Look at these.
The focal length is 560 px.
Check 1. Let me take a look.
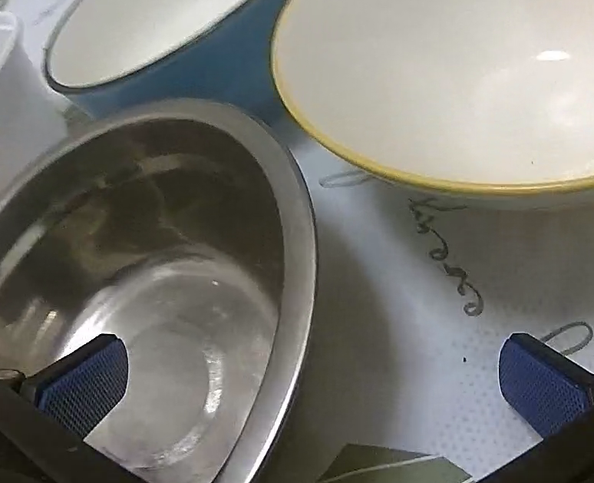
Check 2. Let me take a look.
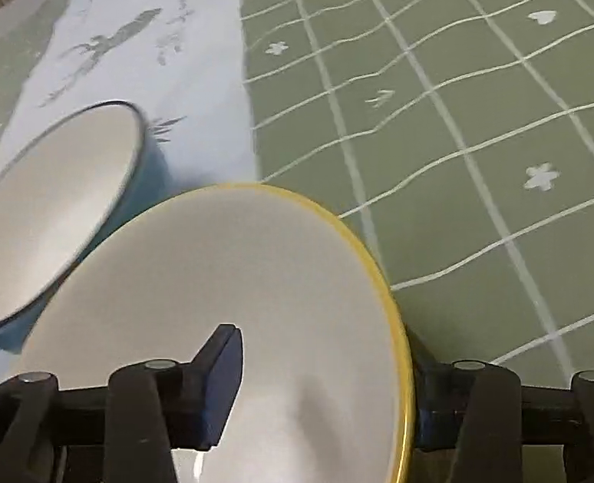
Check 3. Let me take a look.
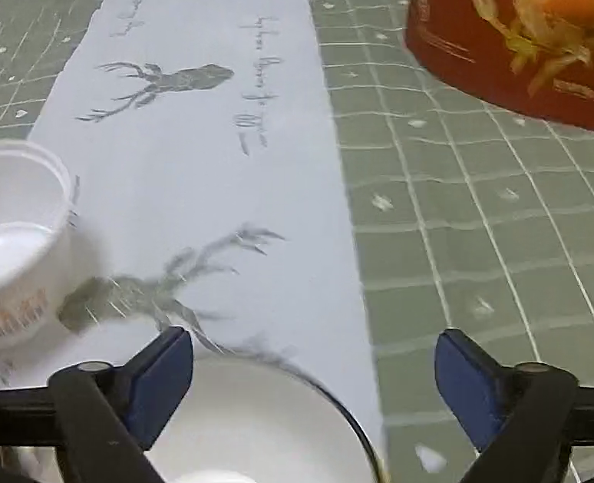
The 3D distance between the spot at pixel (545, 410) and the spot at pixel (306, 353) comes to 26.0 cm.
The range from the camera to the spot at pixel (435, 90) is 52.9 cm.
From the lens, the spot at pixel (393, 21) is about 63.9 cm away.
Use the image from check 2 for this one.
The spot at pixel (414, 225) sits 22.5 cm from the camera.
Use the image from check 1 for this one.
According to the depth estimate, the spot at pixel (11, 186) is 20.1 cm from the camera.
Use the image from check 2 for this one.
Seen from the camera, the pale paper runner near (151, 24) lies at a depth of 53.1 cm.
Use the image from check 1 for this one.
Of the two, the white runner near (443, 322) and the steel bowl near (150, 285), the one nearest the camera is the white runner.
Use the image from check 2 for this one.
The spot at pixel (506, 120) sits 23.5 cm from the camera.
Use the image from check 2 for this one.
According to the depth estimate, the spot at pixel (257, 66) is 36.6 cm from the camera.
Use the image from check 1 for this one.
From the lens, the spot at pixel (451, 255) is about 16.8 cm away.
